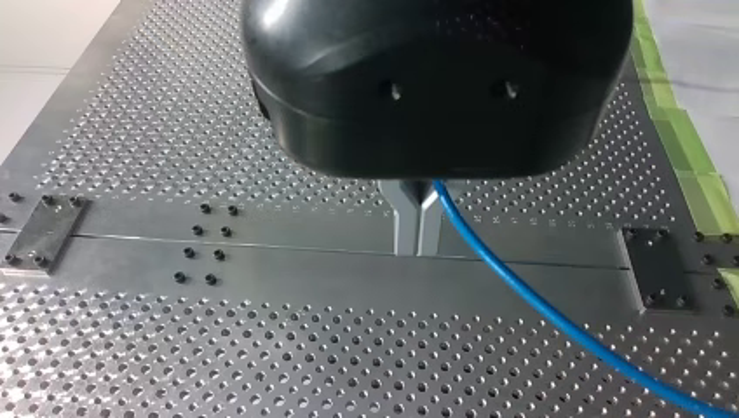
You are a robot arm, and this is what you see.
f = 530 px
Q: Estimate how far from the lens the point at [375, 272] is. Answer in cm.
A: 52.8 cm
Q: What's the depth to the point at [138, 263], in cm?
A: 53.1 cm
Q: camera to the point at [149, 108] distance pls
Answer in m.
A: 0.687 m
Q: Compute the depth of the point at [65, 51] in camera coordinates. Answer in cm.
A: 79.0 cm
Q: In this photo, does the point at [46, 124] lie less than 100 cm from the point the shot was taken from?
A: yes
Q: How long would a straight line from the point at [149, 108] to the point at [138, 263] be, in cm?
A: 25.1 cm
